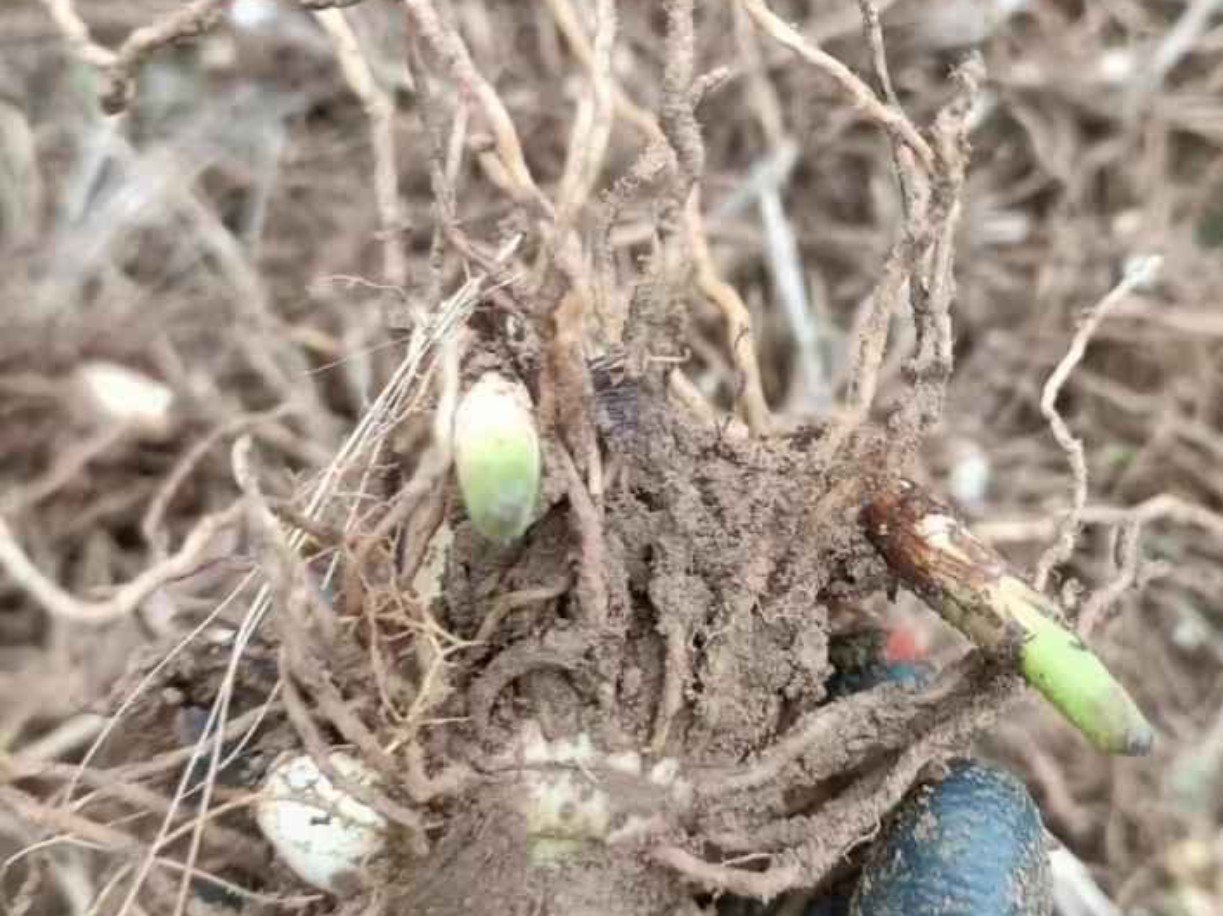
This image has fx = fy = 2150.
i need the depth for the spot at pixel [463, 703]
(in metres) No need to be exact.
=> 0.23 meters.
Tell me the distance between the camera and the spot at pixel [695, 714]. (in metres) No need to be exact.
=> 0.23 meters.
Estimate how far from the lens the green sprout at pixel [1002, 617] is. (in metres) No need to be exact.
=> 0.21 meters.
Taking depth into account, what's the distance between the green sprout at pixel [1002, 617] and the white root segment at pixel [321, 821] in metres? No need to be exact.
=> 0.07 meters.
